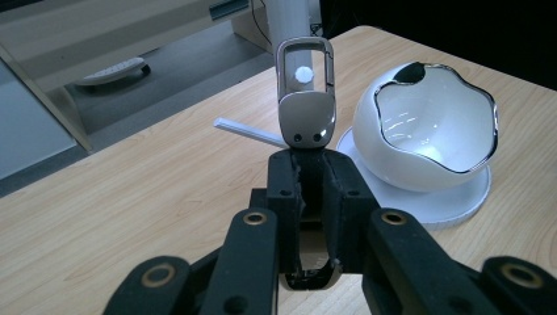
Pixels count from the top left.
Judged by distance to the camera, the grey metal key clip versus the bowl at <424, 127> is closer.
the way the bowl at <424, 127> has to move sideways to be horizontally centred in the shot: left.
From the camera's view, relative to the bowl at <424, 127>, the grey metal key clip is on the left.
